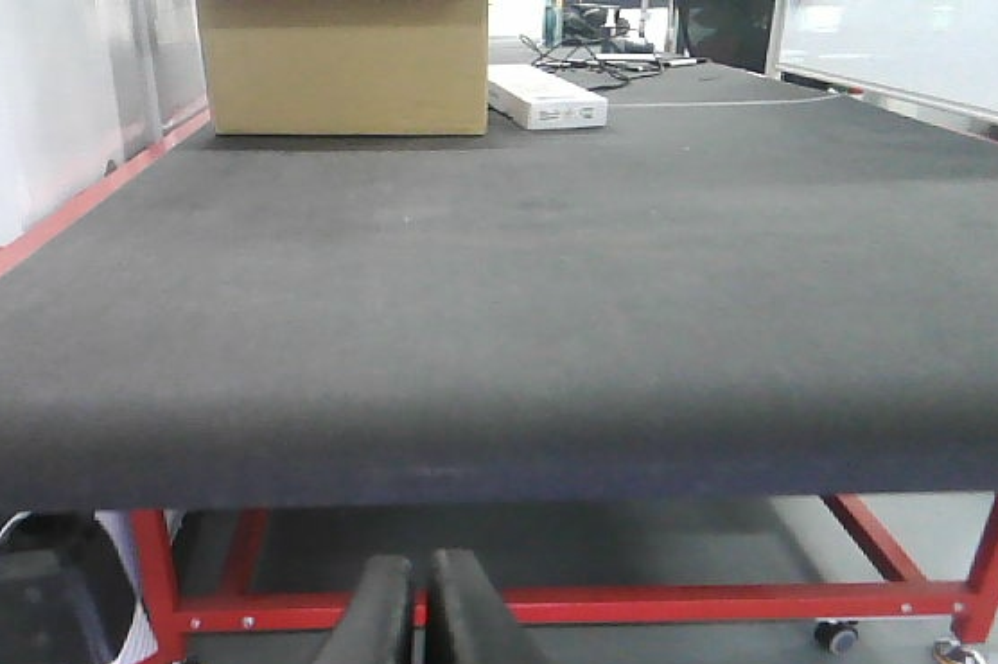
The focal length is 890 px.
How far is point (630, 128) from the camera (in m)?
1.493
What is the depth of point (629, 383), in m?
0.600
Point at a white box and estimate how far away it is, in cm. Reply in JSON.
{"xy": [539, 99], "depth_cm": 150.6}
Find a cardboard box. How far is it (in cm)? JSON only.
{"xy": [295, 67], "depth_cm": 140.3}
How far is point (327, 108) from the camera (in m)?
1.432
